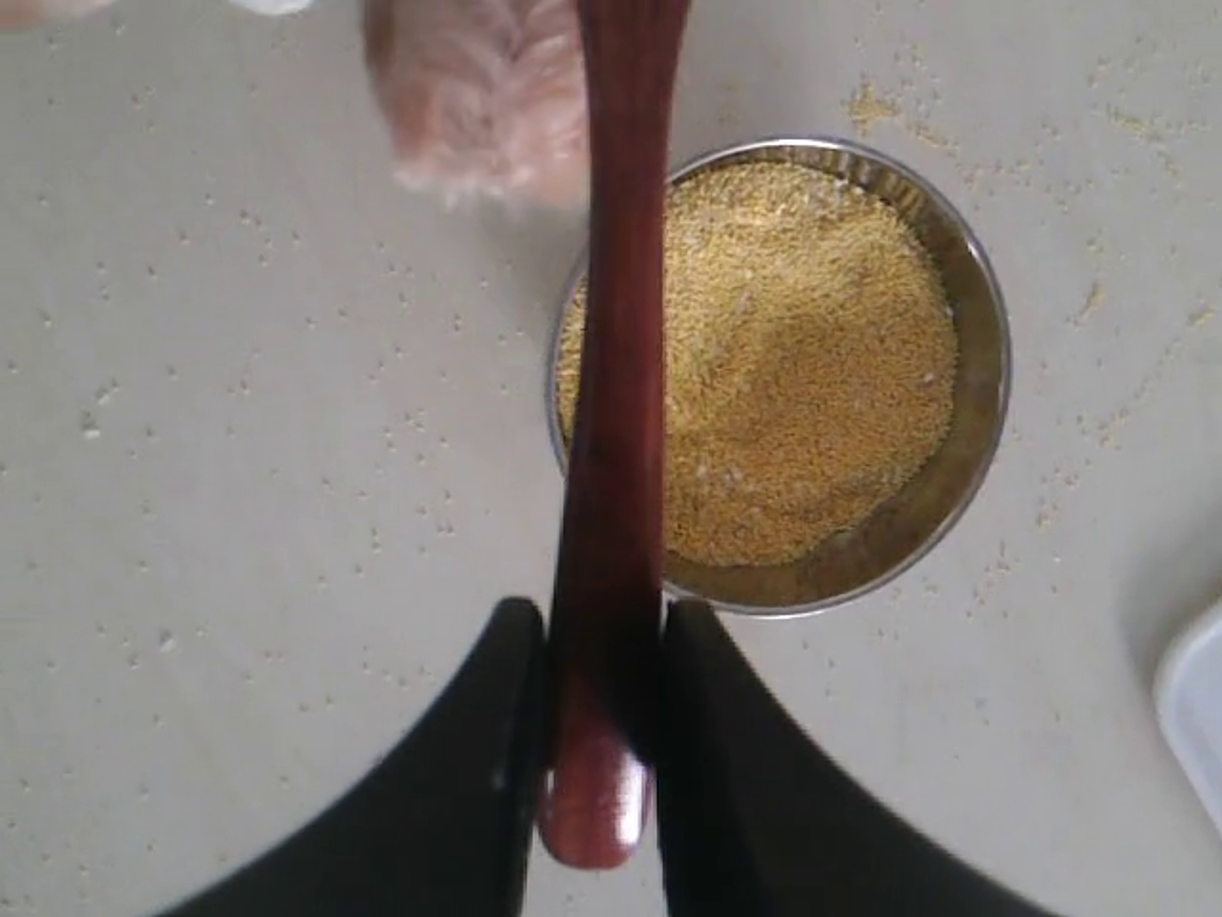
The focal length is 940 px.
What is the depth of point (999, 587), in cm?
36.3
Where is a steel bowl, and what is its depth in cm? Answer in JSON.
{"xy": [867, 554], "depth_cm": 29.2}
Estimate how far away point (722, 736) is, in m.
0.085
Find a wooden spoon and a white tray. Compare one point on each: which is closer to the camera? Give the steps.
Wooden spoon: at (608, 568), depth ≈ 10.7 cm
White tray: at (1190, 669), depth ≈ 37.5 cm
Compare the depths: 10.7 < 37.5
Closer: wooden spoon
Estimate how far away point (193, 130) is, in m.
0.296
